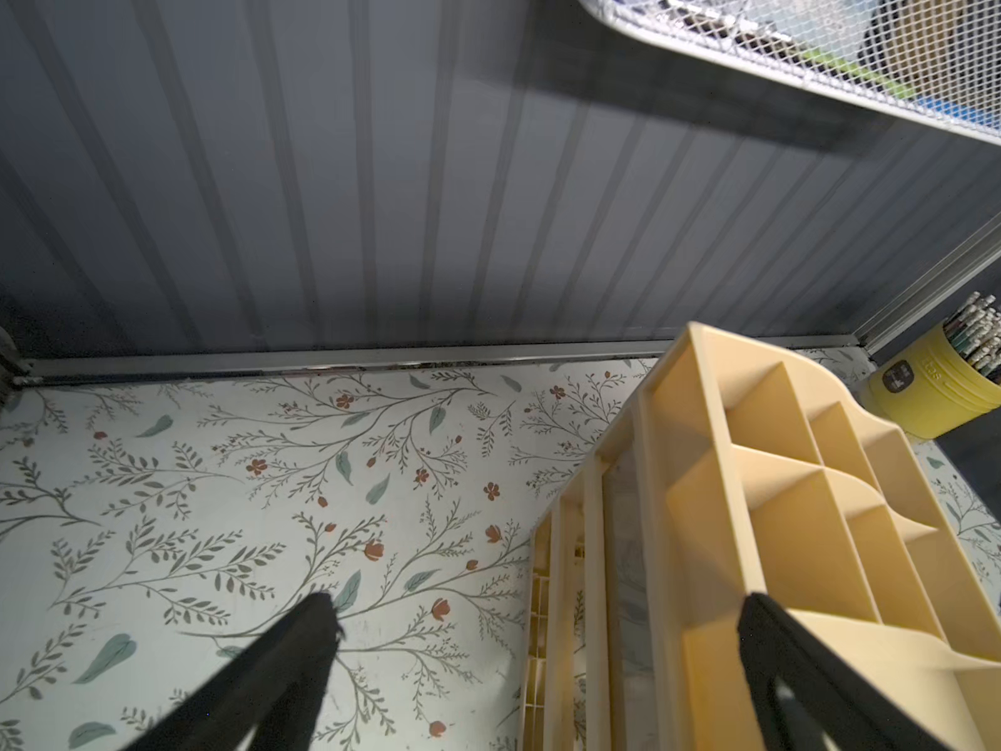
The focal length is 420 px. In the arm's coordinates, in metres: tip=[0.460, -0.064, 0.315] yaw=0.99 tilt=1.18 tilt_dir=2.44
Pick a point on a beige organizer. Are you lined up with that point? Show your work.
Beige organizer: pixel (737, 509)
Where the gripper would land if lowered vertically: (432, 706)
Offset right in the image ≈ 0.072 m
Offset up in the image ≈ 0.034 m
Image right, in the arm's axes = (cos(yaw), sin(yaw)) = (cos(0.99), sin(0.99)) = (0.549, 0.836)
Image up, in the arm's axes = (-sin(yaw), cos(yaw)) = (-0.836, 0.549)
Move = offset right * image right + offset up * image up = 0.072 * (0.549, 0.836) + 0.034 * (-0.836, 0.549) = (0.011, 0.079) m
Goal = tip + move = (0.460, -0.064) + (0.011, 0.079) = (0.471, 0.015) m
Distance to move = sqrt(0.011^2 + 0.079^2) = 0.080 m
Lined up (within 0.02 m)? 0.080 >= 0.02, so no
